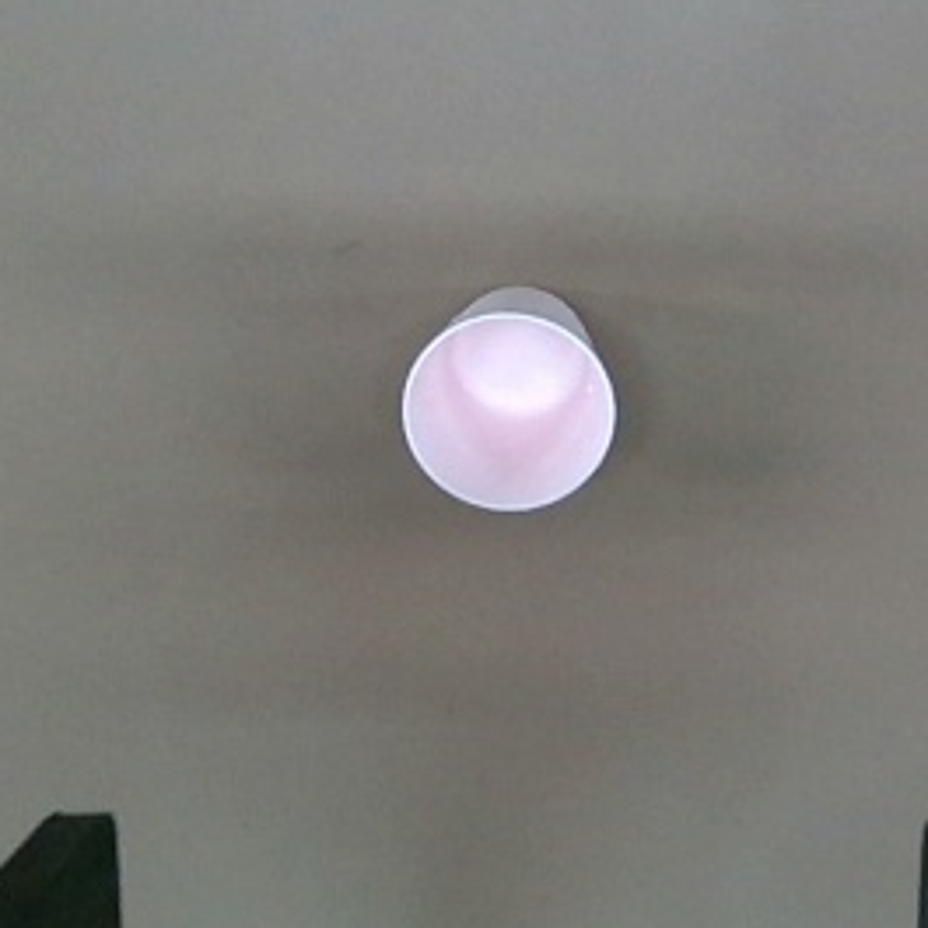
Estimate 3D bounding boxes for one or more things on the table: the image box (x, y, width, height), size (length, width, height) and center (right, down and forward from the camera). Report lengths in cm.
pink cup: [403, 287, 213, 224], [7.3, 7.1, 6.5], [2.0, -2.7, 53.9] cm

